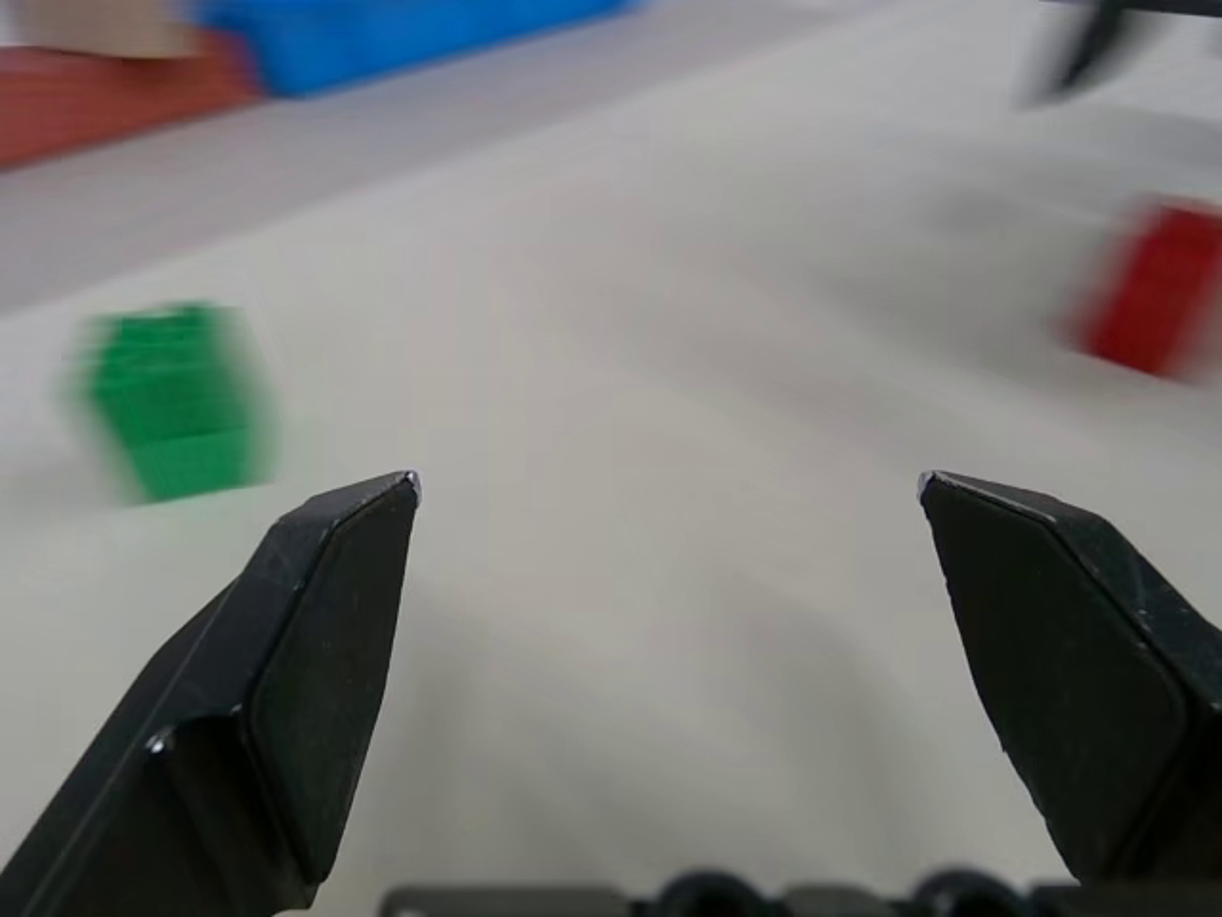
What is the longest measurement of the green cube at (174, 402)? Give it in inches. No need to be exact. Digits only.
2
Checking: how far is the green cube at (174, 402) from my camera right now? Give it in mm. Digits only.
178
